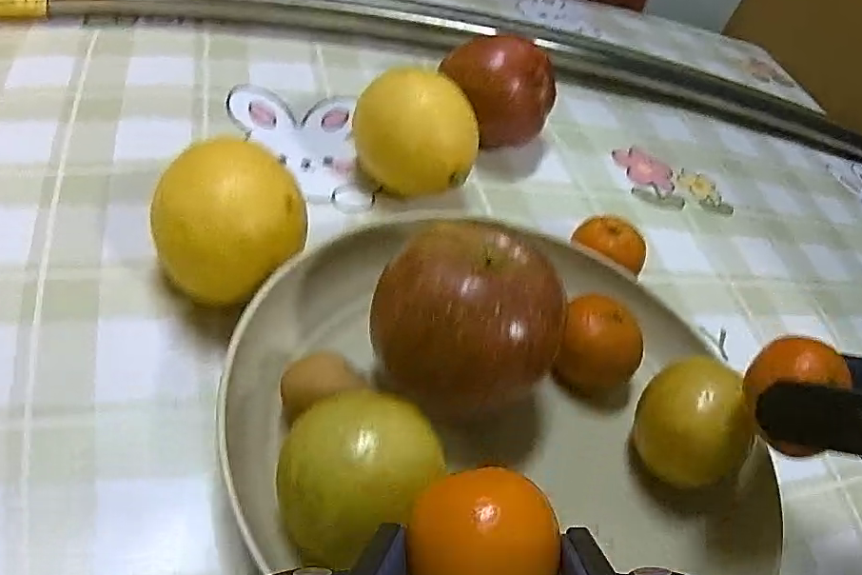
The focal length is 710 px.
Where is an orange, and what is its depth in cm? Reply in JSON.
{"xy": [483, 531], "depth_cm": 13.1}
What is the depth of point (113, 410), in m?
0.198
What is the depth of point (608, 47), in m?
0.444
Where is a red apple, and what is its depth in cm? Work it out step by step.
Pixel: (468, 308)
Edges: (397, 255), (537, 381)
Apparent size = sqrt((537 - 397)^2 + (381 - 255)^2) = 188 px
Physical size: about 5.5 cm
Distance from the camera = focal length * physical size / apparent size = 710 * 5.5 / 188 = 20.8 cm
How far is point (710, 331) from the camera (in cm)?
33.1
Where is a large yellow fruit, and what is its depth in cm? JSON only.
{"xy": [225, 213], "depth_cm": 20.4}
